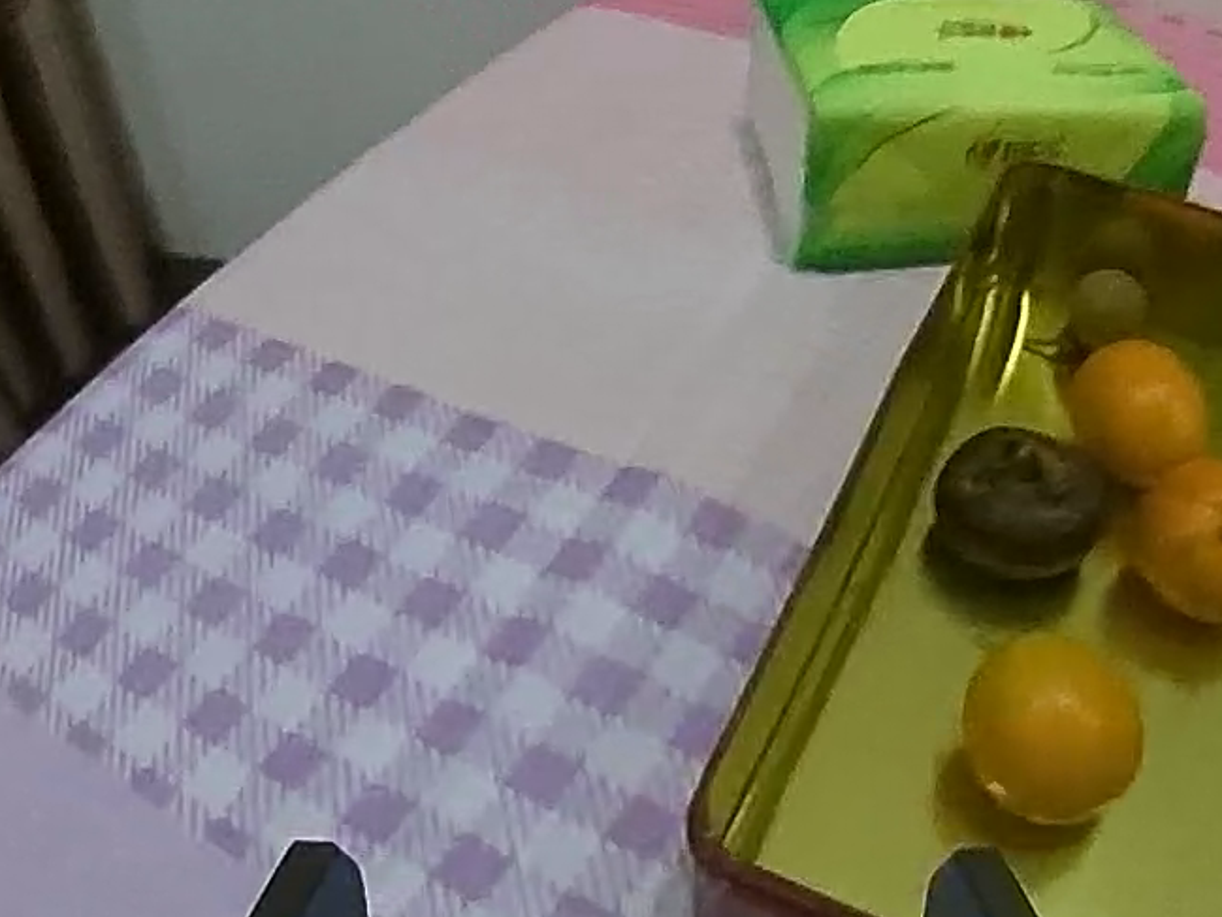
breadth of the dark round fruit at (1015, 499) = 4 cm
